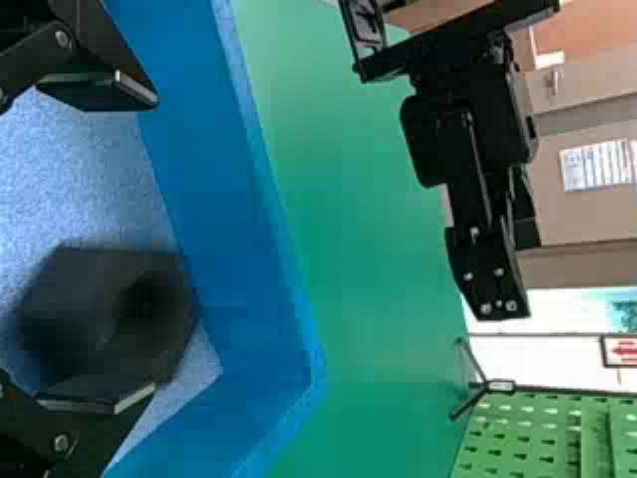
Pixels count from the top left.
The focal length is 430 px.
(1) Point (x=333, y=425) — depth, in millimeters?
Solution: 520
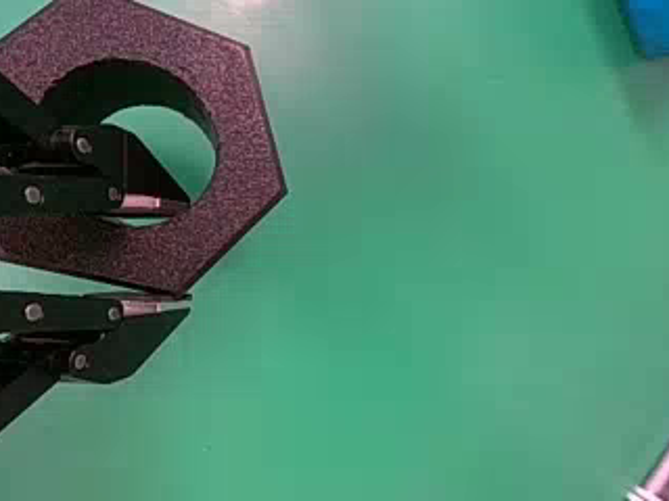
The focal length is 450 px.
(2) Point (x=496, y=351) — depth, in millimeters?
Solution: 343
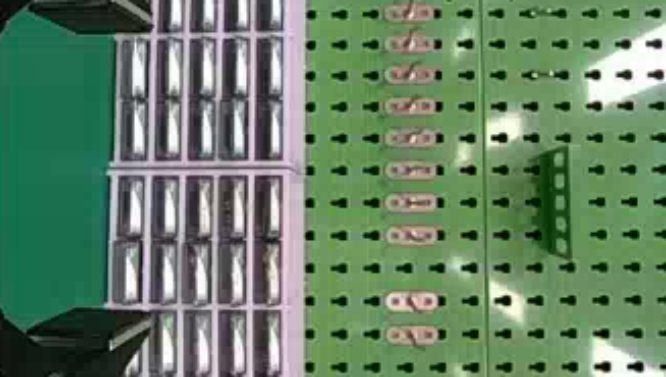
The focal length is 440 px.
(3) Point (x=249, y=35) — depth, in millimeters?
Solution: 544
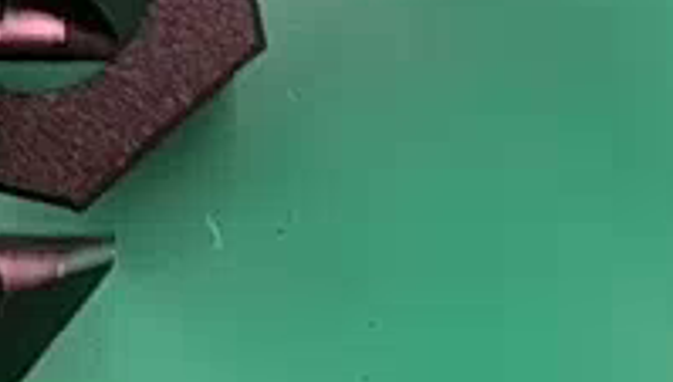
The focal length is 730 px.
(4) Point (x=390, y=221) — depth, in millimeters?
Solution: 223
